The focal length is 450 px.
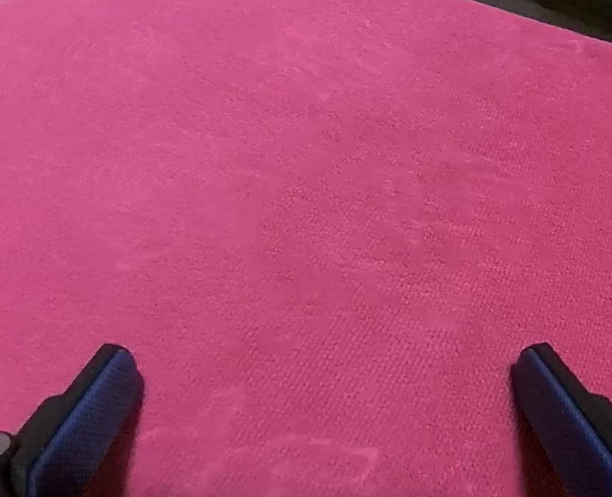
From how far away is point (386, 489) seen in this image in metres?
0.100

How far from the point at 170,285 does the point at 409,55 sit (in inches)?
5.66

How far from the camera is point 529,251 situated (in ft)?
0.424

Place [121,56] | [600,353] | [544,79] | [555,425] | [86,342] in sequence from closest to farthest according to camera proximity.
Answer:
[555,425] < [600,353] < [86,342] < [544,79] < [121,56]

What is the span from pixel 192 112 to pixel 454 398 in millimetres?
150

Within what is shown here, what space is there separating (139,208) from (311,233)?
0.064 metres

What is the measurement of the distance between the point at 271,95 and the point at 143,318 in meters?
0.107

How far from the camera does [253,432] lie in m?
0.111

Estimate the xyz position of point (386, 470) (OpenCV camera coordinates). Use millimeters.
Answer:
(20, 56, 102)

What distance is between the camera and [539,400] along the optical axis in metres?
0.094

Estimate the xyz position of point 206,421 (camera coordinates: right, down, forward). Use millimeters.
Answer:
(-27, 47, 114)

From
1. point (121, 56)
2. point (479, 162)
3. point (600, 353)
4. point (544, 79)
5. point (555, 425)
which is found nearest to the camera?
point (555, 425)

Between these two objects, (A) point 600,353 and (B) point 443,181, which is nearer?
(A) point 600,353

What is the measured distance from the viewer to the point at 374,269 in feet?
0.438

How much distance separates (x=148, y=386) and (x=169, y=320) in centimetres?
2.1

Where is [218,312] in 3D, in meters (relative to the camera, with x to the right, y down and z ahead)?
(-0.026, 0.019, 0.131)

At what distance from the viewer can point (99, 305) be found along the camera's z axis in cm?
13.6

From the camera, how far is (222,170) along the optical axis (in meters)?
0.161

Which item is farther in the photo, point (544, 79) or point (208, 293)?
point (544, 79)

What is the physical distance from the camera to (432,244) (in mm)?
135

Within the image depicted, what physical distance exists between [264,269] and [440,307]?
0.176 feet

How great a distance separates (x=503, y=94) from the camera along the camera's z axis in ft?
0.554

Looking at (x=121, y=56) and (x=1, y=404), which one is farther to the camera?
(x=121, y=56)
